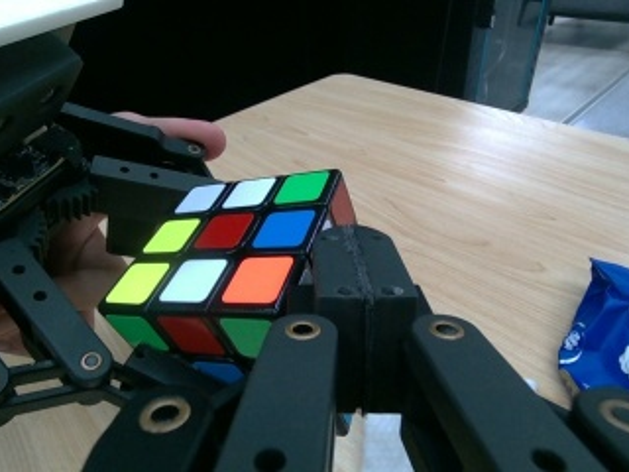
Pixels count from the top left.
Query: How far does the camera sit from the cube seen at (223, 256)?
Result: 12.0 cm
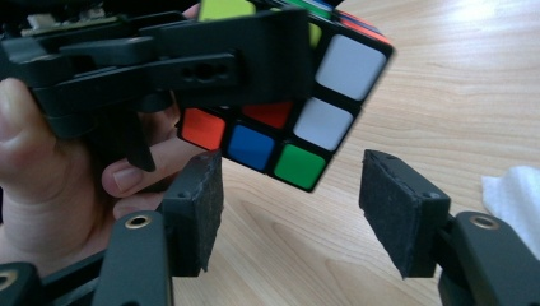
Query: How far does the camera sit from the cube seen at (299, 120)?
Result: 10.0 cm
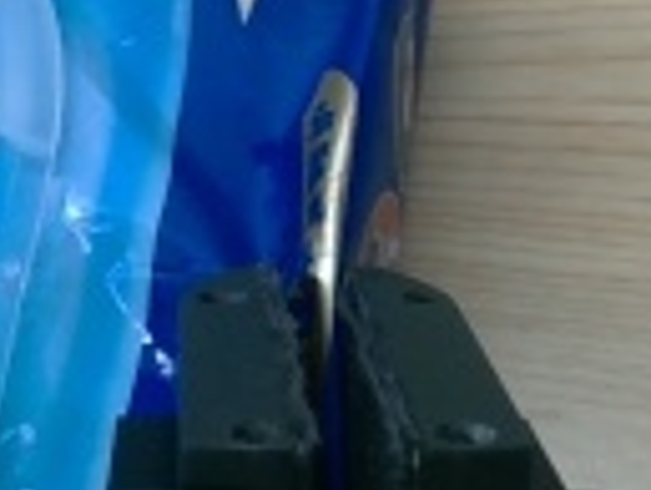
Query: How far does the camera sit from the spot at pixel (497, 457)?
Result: 7.4 cm
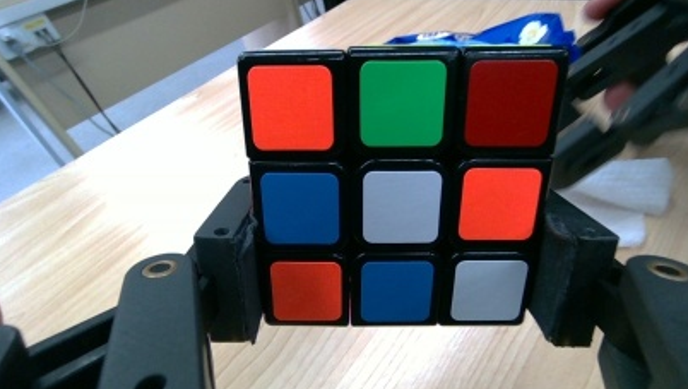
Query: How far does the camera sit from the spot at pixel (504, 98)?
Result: 7.3 cm
